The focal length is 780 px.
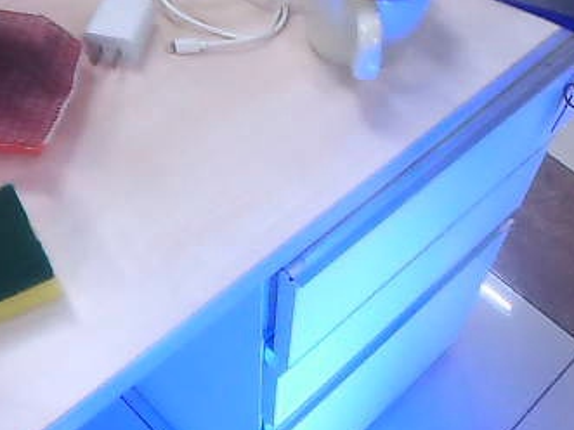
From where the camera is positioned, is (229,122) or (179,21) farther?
(179,21)

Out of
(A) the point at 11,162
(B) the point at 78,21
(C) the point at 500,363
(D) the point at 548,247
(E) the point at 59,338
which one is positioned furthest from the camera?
(D) the point at 548,247

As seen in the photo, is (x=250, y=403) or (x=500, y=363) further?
(x=500, y=363)

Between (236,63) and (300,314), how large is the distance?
0.626 feet

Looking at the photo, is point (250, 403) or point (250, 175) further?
point (250, 403)

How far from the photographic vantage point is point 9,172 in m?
0.507

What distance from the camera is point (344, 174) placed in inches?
20.48

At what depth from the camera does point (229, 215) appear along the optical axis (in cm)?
49.6

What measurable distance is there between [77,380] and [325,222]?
0.182m

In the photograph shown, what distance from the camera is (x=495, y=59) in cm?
59.2

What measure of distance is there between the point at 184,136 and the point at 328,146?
96mm

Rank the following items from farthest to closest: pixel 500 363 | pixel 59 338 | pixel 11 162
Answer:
pixel 500 363 → pixel 11 162 → pixel 59 338

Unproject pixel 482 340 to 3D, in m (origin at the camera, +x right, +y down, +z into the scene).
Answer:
(0.344, 0.221, 1.356)

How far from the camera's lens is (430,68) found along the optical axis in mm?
582

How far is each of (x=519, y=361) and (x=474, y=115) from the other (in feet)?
2.790

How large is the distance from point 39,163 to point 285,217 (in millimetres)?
160

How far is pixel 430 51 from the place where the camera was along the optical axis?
59.3 centimetres

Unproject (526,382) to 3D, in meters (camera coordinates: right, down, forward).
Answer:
(0.408, 0.286, 1.313)

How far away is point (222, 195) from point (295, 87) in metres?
0.108

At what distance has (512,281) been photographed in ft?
4.739

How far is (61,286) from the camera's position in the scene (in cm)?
46.1

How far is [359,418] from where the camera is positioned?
112.1 centimetres

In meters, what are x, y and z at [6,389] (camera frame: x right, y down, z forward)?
(-0.148, 0.092, 0.423)
